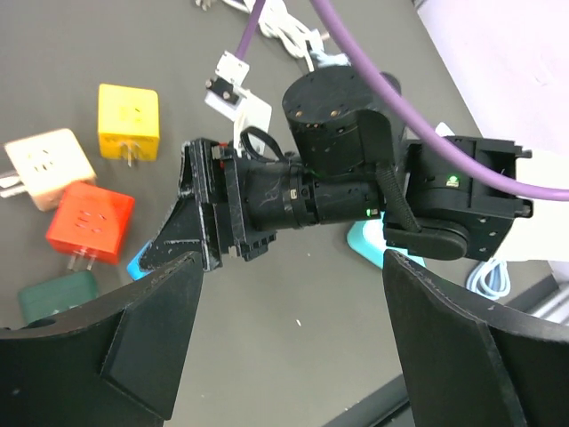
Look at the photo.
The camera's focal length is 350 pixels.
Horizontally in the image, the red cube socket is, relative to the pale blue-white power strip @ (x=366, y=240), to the left.
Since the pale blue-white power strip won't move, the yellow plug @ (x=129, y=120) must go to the right in the image to meet it.
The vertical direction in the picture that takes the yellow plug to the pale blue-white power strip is down.
